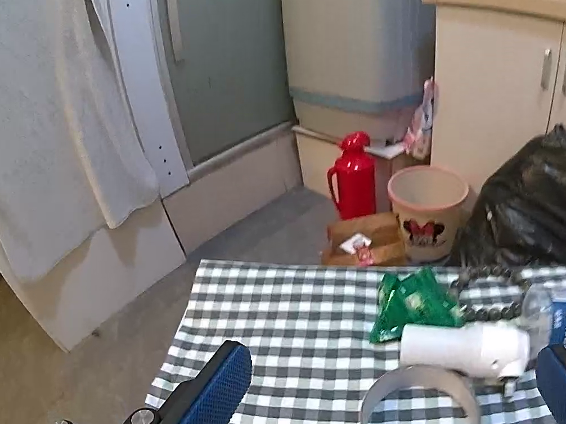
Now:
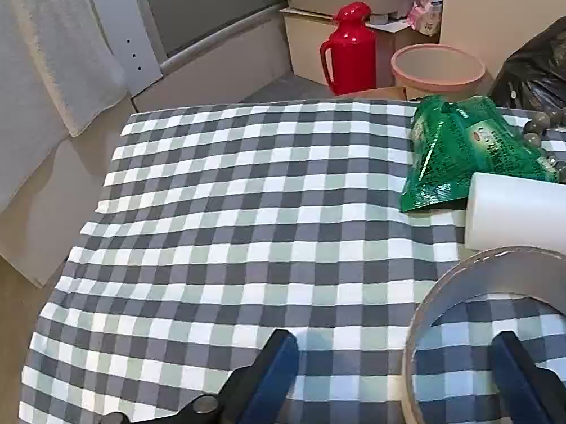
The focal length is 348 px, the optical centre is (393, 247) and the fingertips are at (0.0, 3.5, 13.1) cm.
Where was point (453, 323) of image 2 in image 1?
[390, 400]
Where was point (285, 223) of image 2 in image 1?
[308, 347]
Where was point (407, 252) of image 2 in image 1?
[371, 364]
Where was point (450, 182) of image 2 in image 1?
[396, 327]
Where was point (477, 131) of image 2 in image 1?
[410, 299]
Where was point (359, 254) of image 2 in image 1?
[346, 365]
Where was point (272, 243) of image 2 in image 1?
[301, 357]
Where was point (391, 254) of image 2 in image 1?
[363, 365]
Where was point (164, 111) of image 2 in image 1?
[226, 262]
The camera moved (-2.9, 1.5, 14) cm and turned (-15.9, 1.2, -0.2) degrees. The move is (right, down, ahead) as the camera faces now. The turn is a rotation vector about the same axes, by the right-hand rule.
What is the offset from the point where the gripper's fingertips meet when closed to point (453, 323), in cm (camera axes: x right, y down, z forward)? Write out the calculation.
Match in image 1: (390, 400)
Lens distortion: small
Without the rotation = (390, 400) rotated by (15.9, -1.2, 0.2) degrees = (383, 295)
Parallax in x = 383 - 453 = -70 px
Pixels from centre = 383 - 393 = -10 px
Depth = (focal length * move right - pixels from centre * move ahead) / parallax = (348 * (-2.9) - (-10) * 14) / (-70) = (-1009.2 - (-140)) / (-70) = -869.2 / (-70) = 12.4 cm
Right of the camera = (x - centre x) * depth / focal length = (453 - 393) * 12.4 / 348 = 2.1 cm
Down from the camera = (y - centre y) * depth / focal length = (323 - 247) * 12.4 / 348 = 2.7 cm
From the fingertips = (right, down, depth) - fingertips = (2.1, 2.7, 12.4) - (0.0, 3.5, 13.1) = (2.1, -0.8, -0.7) cm
Between the fingers? maybe
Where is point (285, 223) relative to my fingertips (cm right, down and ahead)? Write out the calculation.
Match in image 1: (308, 347)
Lens distortion: too large to triangulate
Depth by eye: about 14.9 cm
Right of the camera: about -4.8 cm
Down from the camera: about -1.1 cm
From the fingertips = (right, down, depth) - fingertips = (-4.8, -1.1, 14.9) - (0.0, 3.5, 13.1) = (-4.8, -4.6, 1.8) cm
Between the fingers? no
